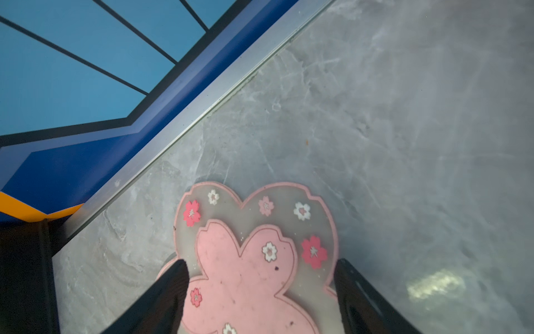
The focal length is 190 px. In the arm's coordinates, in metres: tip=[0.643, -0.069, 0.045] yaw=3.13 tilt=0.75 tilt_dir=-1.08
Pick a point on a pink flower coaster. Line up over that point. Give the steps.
Pink flower coaster: pixel (260, 282)
Spot straight below the gripper: (274, 254)
Error right in the image ≈ -0.010 m
Error up in the image ≈ -0.016 m
Image right, in the arm's axes = (cos(yaw), sin(yaw)) = (cos(3.13), sin(3.13)) = (-1.000, 0.012)
Image up, in the arm's axes = (-sin(yaw), cos(yaw)) = (-0.012, -1.000)
Move = error right · image right + error up · image up = -0.010 · (-1.000, 0.012) + (-0.016) · (-0.012, -1.000) = (0.010, 0.016) m
New position = tip + move = (0.643, -0.069) + (0.010, 0.016) = (0.653, -0.053) m
Length of the move = √(0.010² + 0.016²) = 0.019 m
Lined up before moving (within 0.02 m)? 0.019 < 0.02, so yes
